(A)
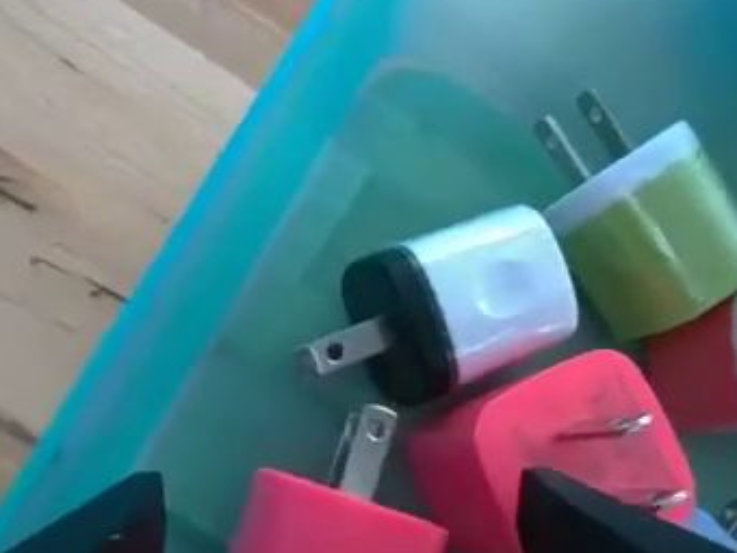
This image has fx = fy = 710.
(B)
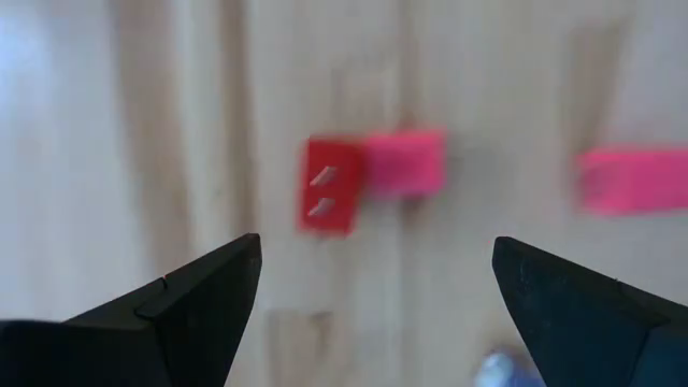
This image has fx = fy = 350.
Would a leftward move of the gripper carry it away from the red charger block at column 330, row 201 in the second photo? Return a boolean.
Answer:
false
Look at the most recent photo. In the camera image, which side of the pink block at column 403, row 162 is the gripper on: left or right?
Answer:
left
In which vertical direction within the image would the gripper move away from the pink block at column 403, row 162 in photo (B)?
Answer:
down
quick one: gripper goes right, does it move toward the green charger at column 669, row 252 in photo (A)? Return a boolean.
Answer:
true
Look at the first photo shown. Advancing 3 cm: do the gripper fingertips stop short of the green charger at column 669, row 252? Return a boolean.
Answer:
true
